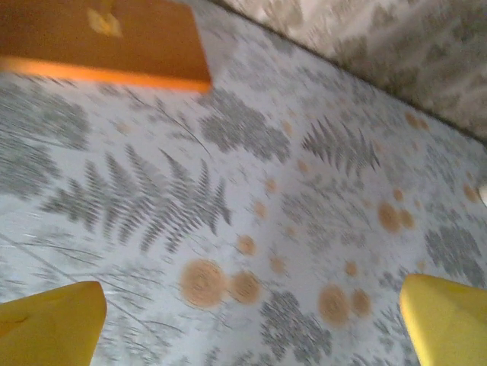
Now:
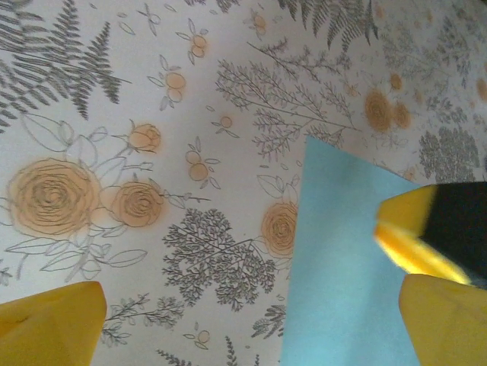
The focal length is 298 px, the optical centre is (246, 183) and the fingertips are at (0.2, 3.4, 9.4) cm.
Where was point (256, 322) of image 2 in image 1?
out of view
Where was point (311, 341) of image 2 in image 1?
out of view
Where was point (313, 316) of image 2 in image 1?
out of view
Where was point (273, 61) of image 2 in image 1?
[314, 191]
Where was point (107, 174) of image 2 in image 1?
[227, 268]
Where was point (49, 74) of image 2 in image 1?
[197, 211]
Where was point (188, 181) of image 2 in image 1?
[271, 272]
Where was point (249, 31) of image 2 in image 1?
[297, 173]
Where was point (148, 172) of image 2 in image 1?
[248, 267]
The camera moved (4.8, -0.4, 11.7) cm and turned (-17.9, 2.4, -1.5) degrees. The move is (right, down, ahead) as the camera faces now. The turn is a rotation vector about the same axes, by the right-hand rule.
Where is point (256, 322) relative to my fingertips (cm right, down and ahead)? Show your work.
Match in image 1: out of view, so can't triangulate
Depth ≈ 20.2 cm
Right of the camera = (x - centre x) * depth / focal length = (256 - 246) * 20.2 / 298 = 0.7 cm
Down from the camera = (y - centre y) * depth / focal length = (322 - 183) * 20.2 / 298 = 9.4 cm
Offset = (right, down, depth) - fingertips = (0.7, 9.4, 20.2) - (0.2, 3.4, 9.4) = (0.5, 6.0, 10.8) cm
Would the fingertips close on that exact spot? no
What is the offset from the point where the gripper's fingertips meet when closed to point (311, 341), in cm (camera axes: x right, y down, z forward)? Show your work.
Match in image 1: out of view, so can't triangulate
Depth ≈ 22.4 cm
Right of the camera ≈ 5.0 cm
Down from the camera ≈ 12.0 cm
Offset = (right, down, depth) - fingertips = (5.0, 12.0, 22.4) - (0.2, 3.4, 9.4) = (4.8, 8.6, 13.0) cm
Would the fingertips close on that exact spot? no
